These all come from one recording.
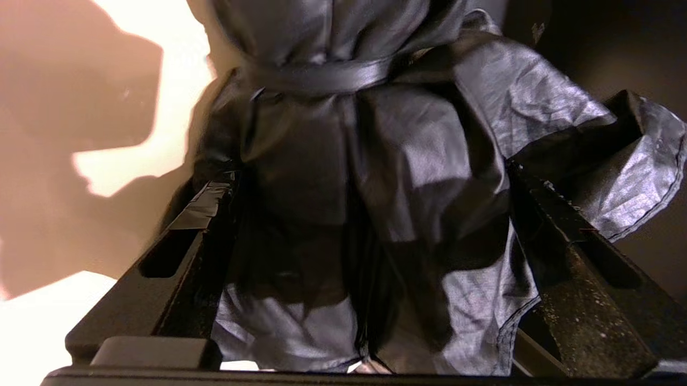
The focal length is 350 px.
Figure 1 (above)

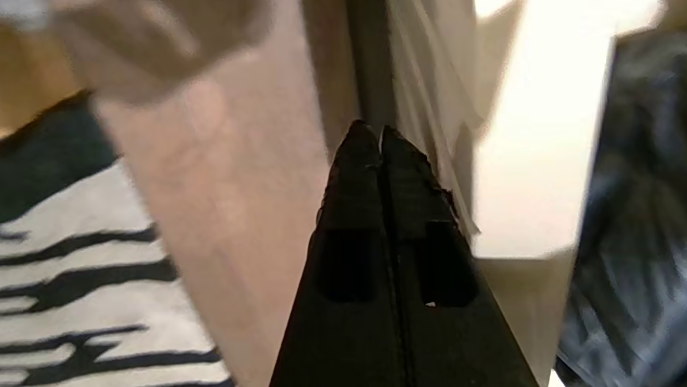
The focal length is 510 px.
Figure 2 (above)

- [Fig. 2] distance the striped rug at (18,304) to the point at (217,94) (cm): 44.0
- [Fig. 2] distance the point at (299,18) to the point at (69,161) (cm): 30.5
